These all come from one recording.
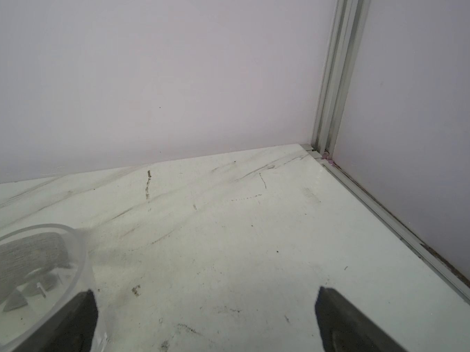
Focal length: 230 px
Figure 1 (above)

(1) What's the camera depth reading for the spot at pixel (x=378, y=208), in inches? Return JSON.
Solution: {"value_in": 13.4}
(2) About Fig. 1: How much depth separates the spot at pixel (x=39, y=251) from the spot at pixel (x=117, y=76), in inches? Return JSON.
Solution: {"value_in": 5.0}
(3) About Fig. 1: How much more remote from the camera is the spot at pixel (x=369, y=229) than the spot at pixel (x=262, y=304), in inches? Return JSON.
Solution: {"value_in": 3.1}
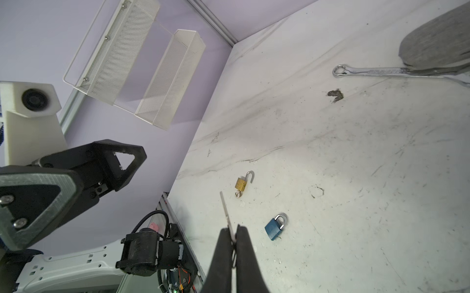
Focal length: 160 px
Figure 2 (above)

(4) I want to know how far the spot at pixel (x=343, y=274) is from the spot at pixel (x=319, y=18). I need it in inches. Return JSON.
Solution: {"value_in": 19.5}
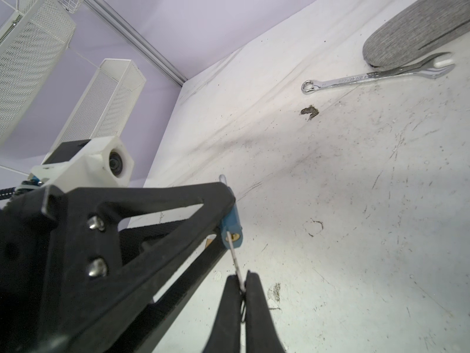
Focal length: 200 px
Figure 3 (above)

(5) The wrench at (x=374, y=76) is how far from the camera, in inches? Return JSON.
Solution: {"value_in": 9.9}
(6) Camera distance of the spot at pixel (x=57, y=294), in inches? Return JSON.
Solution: {"value_in": 2.7}
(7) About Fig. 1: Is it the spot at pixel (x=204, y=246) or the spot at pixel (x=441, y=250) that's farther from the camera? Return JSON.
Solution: {"value": "spot at pixel (x=441, y=250)"}
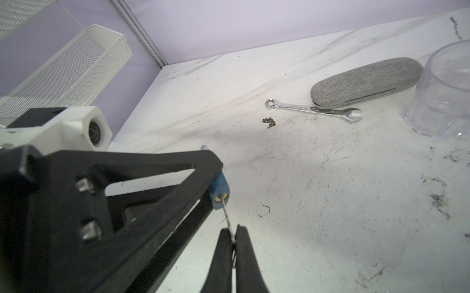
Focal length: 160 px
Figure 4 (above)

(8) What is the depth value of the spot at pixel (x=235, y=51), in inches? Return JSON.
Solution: {"value_in": 21.8}
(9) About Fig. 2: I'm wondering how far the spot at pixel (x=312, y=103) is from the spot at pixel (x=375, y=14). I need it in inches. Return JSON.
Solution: {"value_in": 7.1}
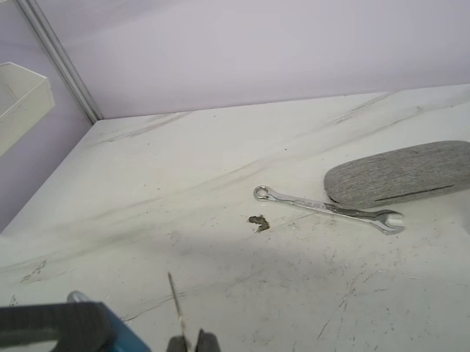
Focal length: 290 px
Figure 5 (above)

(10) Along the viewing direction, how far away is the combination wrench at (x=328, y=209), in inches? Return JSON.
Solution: {"value_in": 15.2}
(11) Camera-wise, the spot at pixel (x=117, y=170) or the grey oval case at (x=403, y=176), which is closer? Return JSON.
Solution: {"value": "grey oval case at (x=403, y=176)"}
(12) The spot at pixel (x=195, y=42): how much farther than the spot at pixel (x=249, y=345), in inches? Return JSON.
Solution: {"value_in": 11.3}
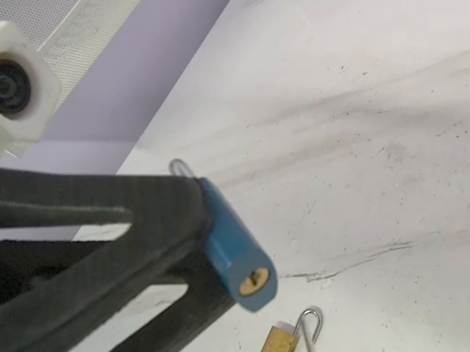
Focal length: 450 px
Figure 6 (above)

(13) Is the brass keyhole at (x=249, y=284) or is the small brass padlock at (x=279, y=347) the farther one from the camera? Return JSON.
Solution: {"value": "small brass padlock"}
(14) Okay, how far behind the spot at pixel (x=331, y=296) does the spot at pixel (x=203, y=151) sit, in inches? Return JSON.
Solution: {"value_in": 8.4}
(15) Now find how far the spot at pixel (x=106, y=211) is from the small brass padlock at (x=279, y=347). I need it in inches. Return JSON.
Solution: {"value_in": 10.9}
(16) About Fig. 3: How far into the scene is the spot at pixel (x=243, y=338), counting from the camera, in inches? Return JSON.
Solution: {"value_in": 8.9}
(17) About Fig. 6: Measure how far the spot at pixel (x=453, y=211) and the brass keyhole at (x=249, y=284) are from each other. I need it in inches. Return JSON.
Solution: {"value_in": 10.7}
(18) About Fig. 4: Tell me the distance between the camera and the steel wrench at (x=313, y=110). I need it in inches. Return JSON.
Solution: {"value_in": 12.7}
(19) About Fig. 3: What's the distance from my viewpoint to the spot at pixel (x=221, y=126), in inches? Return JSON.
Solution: {"value_in": 18.1}
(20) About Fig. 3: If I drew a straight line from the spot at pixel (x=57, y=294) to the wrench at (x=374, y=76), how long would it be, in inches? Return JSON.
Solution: {"value_in": 13.6}
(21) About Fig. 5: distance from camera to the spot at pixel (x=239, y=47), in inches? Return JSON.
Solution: {"value_in": 22.3}
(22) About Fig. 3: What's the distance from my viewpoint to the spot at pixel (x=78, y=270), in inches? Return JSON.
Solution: {"value_in": 2.9}
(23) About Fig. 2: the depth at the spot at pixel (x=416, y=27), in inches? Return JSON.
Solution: {"value_in": 9.7}
